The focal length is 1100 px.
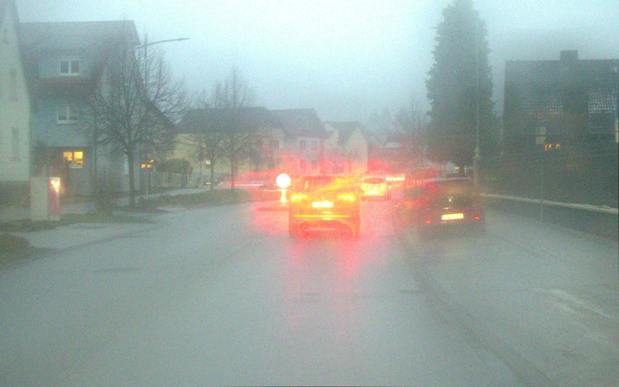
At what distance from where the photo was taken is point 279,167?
159 feet

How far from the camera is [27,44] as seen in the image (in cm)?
5292

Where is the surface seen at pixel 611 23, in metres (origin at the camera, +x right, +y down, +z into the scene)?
(5.90, -3.21, 21.46)

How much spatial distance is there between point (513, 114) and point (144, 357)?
132 ft

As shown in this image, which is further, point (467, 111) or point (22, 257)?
point (467, 111)

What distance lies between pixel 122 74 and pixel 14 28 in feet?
22.1

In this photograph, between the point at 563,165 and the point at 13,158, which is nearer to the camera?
the point at 563,165

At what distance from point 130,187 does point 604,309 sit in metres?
26.8

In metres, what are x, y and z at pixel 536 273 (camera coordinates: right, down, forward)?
(3.76, 1.36, 18.11)

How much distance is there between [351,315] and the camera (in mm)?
12726

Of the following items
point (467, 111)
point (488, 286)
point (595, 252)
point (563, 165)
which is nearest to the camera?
point (488, 286)

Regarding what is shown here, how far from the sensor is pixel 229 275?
58.0 ft

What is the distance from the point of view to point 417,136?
62.4m

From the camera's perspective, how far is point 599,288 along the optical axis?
1515cm

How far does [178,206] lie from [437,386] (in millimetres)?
46769

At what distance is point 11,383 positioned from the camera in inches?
321

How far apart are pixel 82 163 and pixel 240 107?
1090 cm

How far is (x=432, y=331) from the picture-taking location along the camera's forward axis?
1118cm

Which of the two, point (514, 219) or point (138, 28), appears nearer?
point (514, 219)

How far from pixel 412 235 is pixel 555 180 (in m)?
8.34

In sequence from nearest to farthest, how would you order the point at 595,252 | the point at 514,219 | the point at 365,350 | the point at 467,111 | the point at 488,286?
the point at 365,350 < the point at 488,286 < the point at 595,252 < the point at 514,219 < the point at 467,111

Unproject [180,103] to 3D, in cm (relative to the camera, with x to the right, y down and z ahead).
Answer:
(-545, -369, 4744)

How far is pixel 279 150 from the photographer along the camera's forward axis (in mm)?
48461
